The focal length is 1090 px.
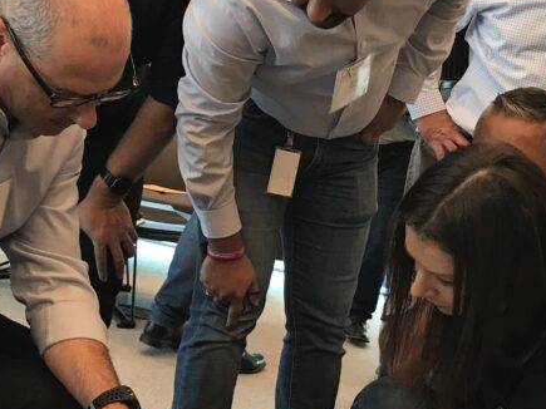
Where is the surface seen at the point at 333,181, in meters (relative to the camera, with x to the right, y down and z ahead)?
(0.13, -0.05, 2.37)

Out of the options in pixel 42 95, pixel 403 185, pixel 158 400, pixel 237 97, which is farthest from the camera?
pixel 403 185

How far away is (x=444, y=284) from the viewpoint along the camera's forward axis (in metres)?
1.58

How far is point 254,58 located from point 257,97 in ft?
0.55

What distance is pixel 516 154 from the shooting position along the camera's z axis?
1.59m

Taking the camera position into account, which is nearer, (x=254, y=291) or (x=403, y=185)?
(x=254, y=291)

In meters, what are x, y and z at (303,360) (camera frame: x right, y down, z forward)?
(0.07, 0.35, 2.43)

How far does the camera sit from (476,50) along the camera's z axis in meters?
2.96

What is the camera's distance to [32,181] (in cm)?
183

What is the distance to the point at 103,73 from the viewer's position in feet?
5.30

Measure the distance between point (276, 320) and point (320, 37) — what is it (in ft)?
8.64

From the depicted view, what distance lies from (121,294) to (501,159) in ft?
9.85

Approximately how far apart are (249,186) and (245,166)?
4cm

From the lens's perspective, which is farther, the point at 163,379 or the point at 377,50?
the point at 163,379

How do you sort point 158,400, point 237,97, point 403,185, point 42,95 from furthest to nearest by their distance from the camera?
point 403,185 > point 158,400 > point 237,97 > point 42,95

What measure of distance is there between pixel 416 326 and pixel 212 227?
0.65m

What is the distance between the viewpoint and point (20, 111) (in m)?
1.67

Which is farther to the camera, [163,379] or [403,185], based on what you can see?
[403,185]

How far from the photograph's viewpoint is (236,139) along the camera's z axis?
7.73ft

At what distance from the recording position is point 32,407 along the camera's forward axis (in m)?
1.81

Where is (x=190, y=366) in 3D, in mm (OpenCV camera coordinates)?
(-172, 336, 2268)

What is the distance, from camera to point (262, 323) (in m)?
4.54

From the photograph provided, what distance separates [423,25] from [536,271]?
1.03 m
